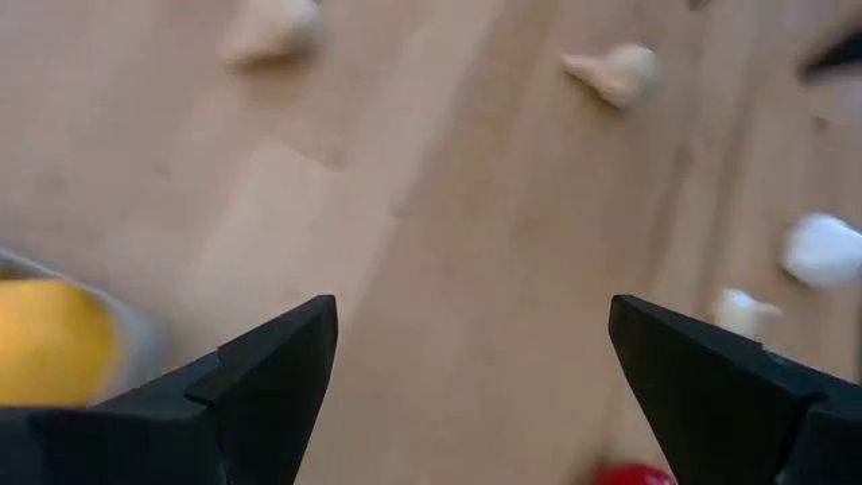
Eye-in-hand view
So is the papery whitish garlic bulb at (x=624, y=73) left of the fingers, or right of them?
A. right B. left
A. right
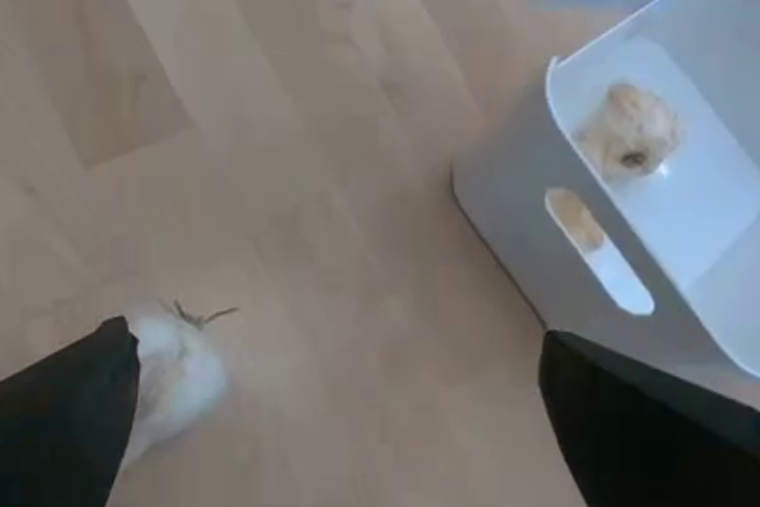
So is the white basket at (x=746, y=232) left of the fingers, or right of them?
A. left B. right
B. right
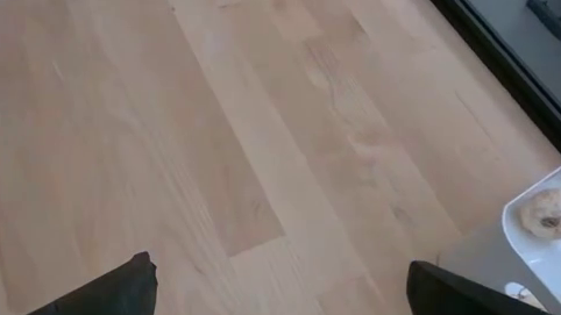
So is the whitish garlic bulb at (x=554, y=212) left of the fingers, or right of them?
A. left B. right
B. right
